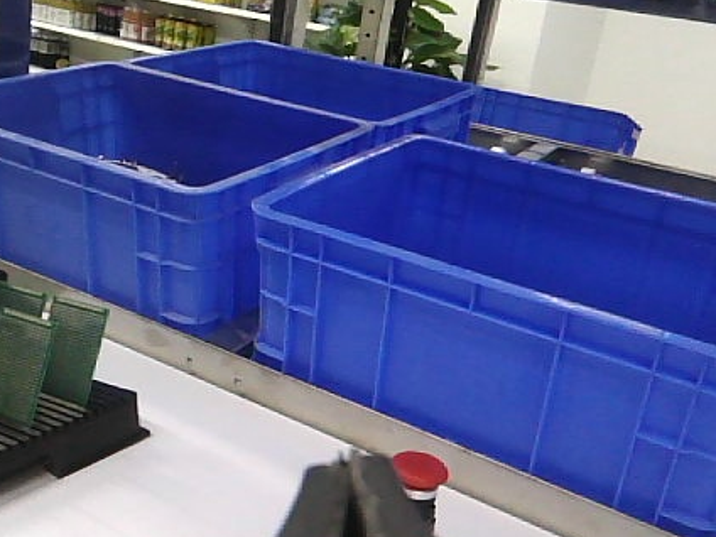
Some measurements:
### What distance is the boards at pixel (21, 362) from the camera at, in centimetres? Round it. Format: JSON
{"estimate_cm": 60}

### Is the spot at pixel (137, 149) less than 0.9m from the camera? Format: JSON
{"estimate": false}

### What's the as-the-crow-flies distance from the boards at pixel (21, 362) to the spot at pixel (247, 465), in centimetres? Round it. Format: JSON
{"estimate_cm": 19}

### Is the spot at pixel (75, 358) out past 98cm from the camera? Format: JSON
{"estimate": false}

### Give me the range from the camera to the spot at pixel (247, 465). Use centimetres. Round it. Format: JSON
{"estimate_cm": 65}

